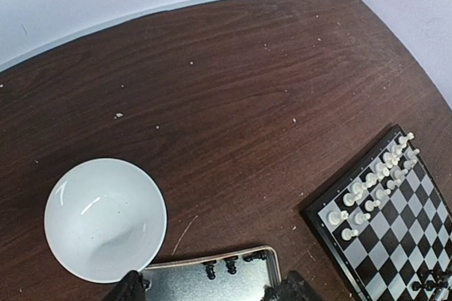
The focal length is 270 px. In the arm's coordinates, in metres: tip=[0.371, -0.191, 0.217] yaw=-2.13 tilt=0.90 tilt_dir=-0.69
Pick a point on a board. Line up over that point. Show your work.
Board: at (405, 241)
Spot straight below the gripper: (182, 275)
Error right in the image ≈ 0.334 m
Error up in the image ≈ 0.020 m
Image right, in the arm's axes = (cos(yaw), sin(yaw)) = (cos(-2.13), sin(-2.13)) = (-0.531, -0.848)
Image up, in the arm's axes = (-sin(yaw), cos(yaw)) = (0.848, -0.531)
Move = error right * image right + error up * image up = 0.334 * (-0.531, -0.848) + 0.020 * (0.848, -0.531) = (-0.160, -0.294) m
Goal = tip + move = (0.371, -0.191) + (-0.160, -0.294) = (0.211, -0.485) m
Length of the move = sqrt((-0.160)^2 + (-0.294)^2) = 0.335 m
Lined up before the move (within 0.02 m)? 0.335 >= 0.02, so no
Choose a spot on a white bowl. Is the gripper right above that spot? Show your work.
White bowl: at (105, 212)
Spot straight below the gripper: (182, 275)
Error right in the image ≈ -0.091 m
Error up in the image ≈ 0.064 m
Image right, in the arm's axes = (cos(yaw), sin(yaw)) = (cos(-2.13), sin(-2.13)) = (-0.531, -0.848)
Image up, in the arm's axes = (-sin(yaw), cos(yaw)) = (0.848, -0.531)
Move = error right * image right + error up * image up = -0.091 * (-0.531, -0.848) + 0.064 * (0.848, -0.531) = (0.103, 0.043) m
Goal = tip + move = (0.371, -0.191) + (0.103, 0.043) = (0.474, -0.148) m
Length of the move = sqrt(0.103^2 + 0.043^2) = 0.112 m
Lined up (within 0.02 m)? 0.112 >= 0.02, so no
